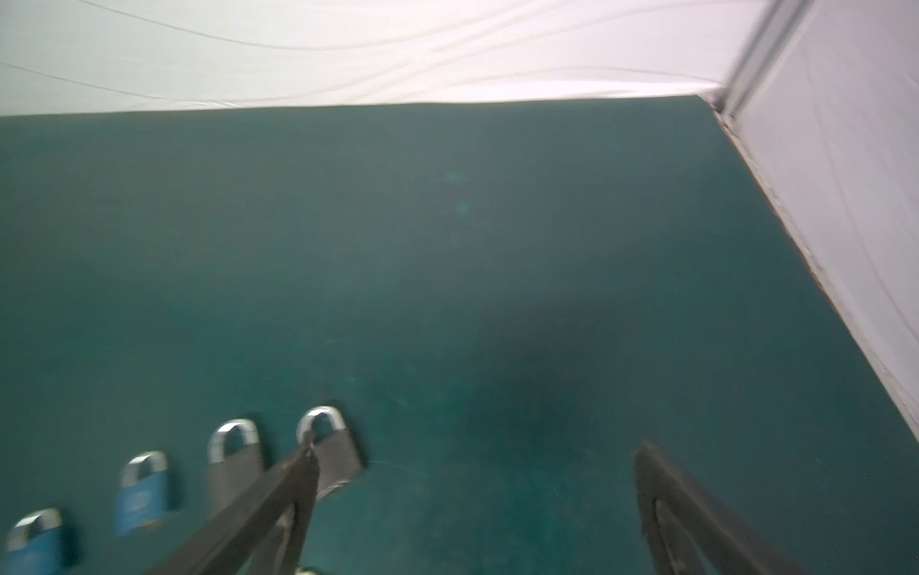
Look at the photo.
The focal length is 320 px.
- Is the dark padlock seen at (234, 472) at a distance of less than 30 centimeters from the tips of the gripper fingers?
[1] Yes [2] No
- 1
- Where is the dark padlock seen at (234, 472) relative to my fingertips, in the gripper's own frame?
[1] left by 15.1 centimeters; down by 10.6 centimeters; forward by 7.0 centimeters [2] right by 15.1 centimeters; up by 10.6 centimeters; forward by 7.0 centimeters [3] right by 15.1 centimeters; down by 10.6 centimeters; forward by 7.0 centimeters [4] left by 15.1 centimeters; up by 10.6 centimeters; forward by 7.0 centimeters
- 1
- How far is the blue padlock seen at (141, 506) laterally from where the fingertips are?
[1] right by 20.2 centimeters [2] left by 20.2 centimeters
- 2
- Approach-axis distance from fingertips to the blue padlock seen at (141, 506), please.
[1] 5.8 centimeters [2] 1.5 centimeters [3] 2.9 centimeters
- 1
